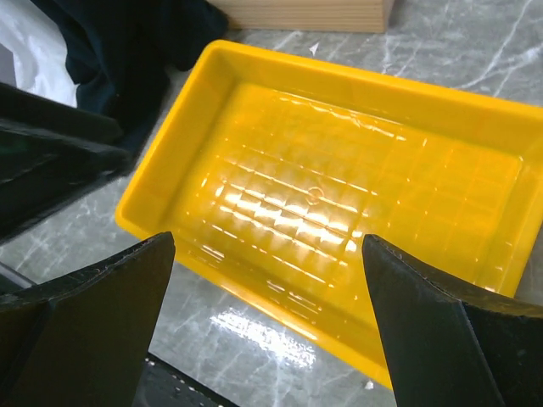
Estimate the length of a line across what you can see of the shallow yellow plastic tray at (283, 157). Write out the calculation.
Real size ≈ 37.2 cm
Edges: (183, 89), (519, 278)
Size in the image = √((519 - 183)² + (278 - 89)²) = 386 px
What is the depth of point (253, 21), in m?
0.441
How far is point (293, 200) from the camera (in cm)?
37.1
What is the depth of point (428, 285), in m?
0.087
